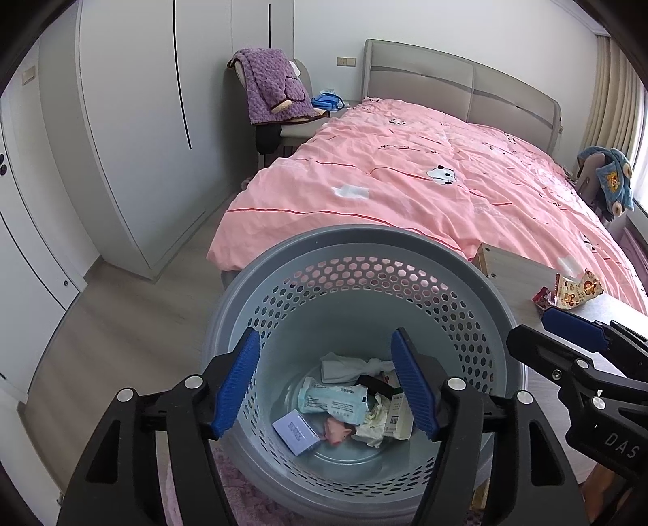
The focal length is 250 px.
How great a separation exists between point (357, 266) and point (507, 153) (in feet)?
4.562

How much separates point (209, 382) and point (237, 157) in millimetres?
1697

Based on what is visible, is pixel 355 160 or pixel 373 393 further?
pixel 355 160

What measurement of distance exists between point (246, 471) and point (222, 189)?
1.592 meters

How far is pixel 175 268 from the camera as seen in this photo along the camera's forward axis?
1.100m

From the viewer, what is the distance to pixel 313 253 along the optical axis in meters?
0.252

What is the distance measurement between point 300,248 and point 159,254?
114.1 cm

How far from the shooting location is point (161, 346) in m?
0.822

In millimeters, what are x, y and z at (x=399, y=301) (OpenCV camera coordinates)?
(93, 32, 303)

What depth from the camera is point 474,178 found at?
23.99 inches

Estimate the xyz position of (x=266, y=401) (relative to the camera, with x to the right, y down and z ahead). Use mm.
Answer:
(-63, 134, 239)

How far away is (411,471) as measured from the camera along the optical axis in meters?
0.170

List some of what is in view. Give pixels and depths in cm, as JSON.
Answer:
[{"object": "collected trash", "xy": [348, 409], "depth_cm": 32.4}, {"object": "grey perforated basket", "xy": [357, 283], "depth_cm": 30.1}]

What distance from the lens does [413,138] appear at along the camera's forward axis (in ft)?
2.708

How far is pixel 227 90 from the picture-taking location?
3.523 ft

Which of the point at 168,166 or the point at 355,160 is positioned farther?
the point at 168,166

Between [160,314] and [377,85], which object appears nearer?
[160,314]

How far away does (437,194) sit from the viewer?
0.518 metres
